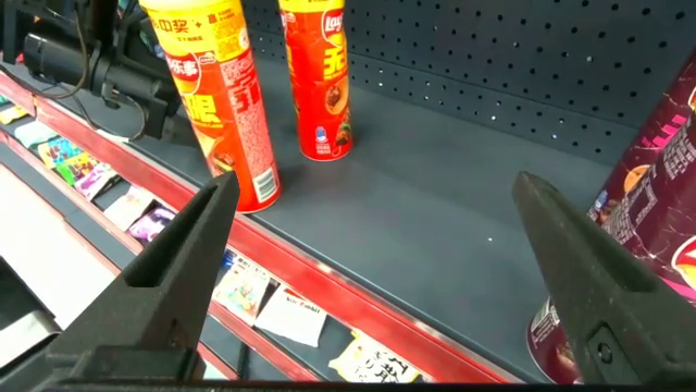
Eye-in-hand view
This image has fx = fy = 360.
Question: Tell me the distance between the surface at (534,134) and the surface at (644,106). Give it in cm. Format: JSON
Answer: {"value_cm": 10.9}

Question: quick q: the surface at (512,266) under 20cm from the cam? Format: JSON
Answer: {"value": false}

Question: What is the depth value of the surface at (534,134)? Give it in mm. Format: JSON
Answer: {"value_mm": 450}

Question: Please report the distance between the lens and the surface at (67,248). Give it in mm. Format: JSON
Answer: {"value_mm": 1460}

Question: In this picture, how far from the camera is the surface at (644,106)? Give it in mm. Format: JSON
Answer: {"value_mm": 368}

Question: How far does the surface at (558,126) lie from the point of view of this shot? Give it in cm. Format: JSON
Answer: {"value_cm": 42.9}

